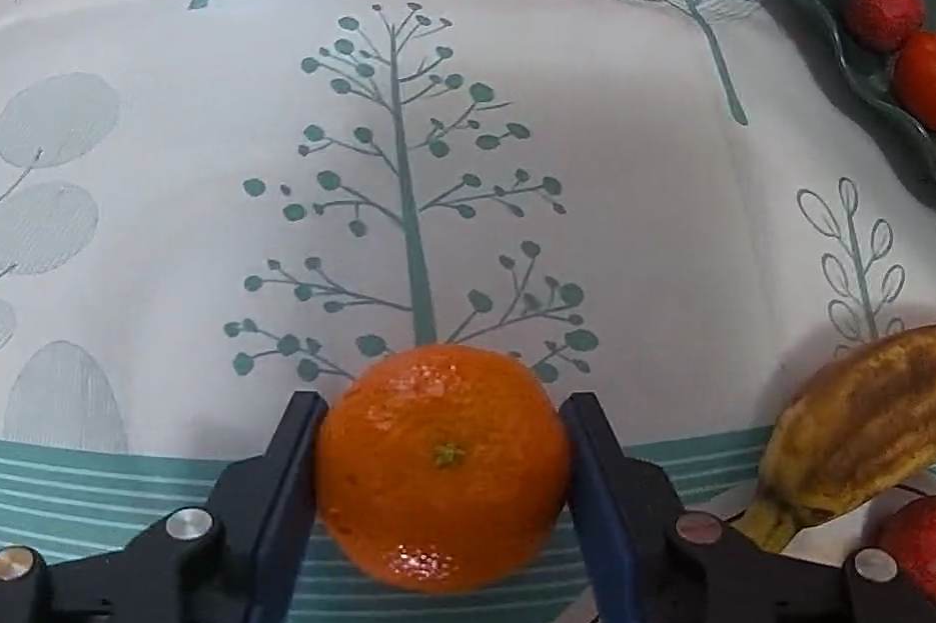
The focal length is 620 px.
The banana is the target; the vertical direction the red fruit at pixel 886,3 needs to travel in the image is down.
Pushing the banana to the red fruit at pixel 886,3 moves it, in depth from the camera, farther
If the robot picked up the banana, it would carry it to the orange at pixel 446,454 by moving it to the left in the frame.
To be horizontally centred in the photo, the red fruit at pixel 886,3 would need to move left.
